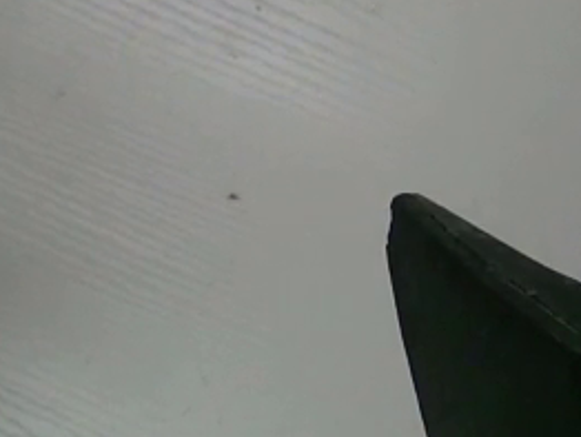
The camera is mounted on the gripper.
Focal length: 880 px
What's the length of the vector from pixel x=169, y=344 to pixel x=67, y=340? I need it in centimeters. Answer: 3.9
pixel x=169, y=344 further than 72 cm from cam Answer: no
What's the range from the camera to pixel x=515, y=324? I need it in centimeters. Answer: 10.1
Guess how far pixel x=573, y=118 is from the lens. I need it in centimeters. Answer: 38.8
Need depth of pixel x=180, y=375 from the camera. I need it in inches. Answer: 13.5
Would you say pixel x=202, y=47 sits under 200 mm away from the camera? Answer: no
